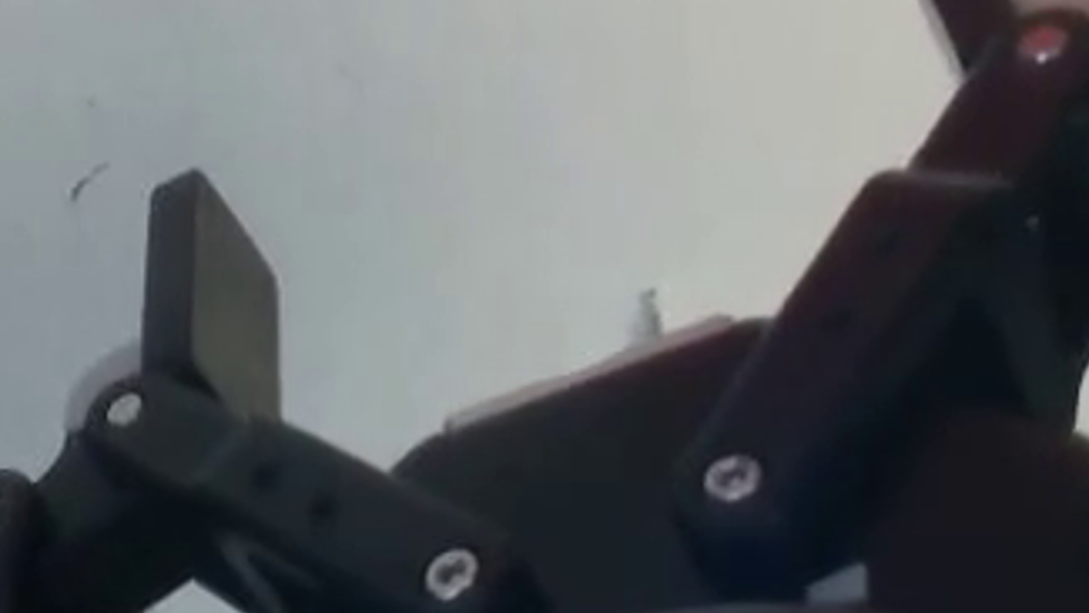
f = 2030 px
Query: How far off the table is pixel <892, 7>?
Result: Approx. 0 cm
